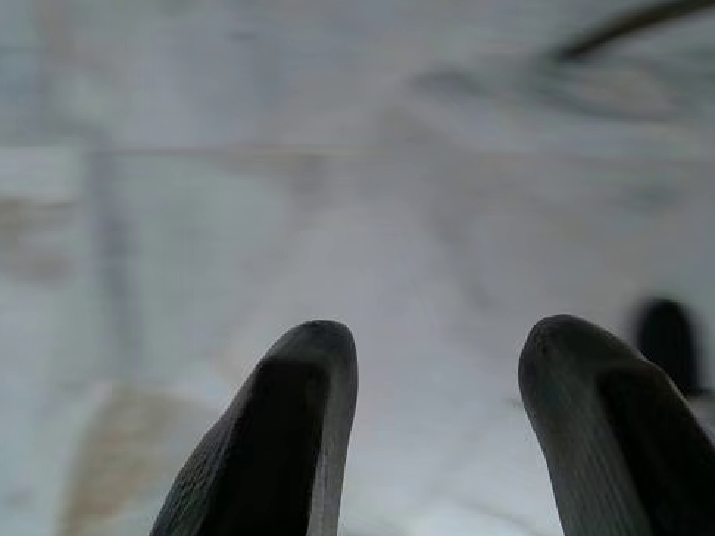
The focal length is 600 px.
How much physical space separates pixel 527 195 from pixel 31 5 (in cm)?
79.3

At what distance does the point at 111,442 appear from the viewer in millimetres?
840

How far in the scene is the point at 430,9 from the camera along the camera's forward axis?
81.3cm

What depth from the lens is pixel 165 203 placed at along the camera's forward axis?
0.859 metres

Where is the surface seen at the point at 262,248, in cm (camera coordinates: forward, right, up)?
(81.9, -12.6, 2.6)

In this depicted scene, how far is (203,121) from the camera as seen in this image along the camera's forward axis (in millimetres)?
857

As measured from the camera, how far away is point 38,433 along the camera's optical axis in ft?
2.883

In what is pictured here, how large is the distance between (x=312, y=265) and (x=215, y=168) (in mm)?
195

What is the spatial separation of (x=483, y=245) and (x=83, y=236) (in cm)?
57.0

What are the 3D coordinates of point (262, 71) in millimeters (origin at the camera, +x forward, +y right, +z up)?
(845, -128, 269)

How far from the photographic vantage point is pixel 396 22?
81.9 cm

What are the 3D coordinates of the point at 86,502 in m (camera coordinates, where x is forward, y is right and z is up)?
(0.844, -0.378, -0.329)

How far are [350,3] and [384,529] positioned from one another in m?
0.684

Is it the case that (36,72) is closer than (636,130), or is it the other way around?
(636,130)

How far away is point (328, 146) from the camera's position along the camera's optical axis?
0.816 metres

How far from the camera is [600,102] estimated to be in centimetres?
76.1

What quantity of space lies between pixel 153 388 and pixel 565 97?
673 mm

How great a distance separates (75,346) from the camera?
0.874m

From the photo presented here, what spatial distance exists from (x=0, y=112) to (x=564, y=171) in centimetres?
83.7

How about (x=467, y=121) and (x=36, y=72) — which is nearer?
(x=467, y=121)
